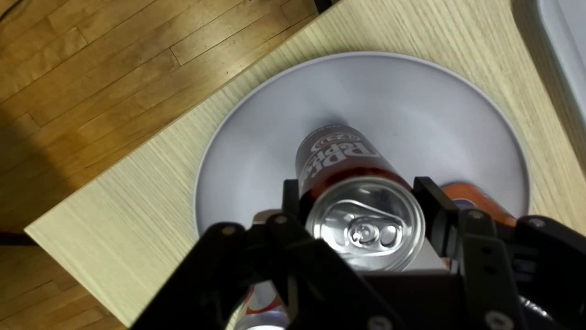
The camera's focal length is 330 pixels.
Which one's nearer, point 21,275 or point 456,34?
=> Point 456,34.
how far is it point 21,275 to point 236,174
I need it in centimeters.
=> ~147.2 centimetres.
What's the range from the camera to point 290,220? I need it in centimeters.
=> ~12.1 centimetres.
is point 26,203 nearer to camera compared to point 236,174
=> Nope.
